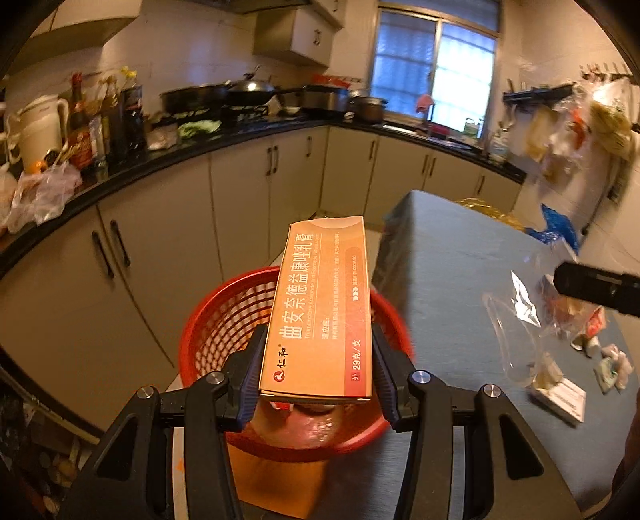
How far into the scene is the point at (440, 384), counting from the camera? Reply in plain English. It's about 0.07 metres away.
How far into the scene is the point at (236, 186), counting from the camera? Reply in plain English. It's about 0.84 metres away.
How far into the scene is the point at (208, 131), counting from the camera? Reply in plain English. It's about 0.67 metres away.
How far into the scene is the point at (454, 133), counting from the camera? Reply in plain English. It's about 1.66 metres away.
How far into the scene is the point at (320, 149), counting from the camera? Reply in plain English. It's about 1.51 metres away.
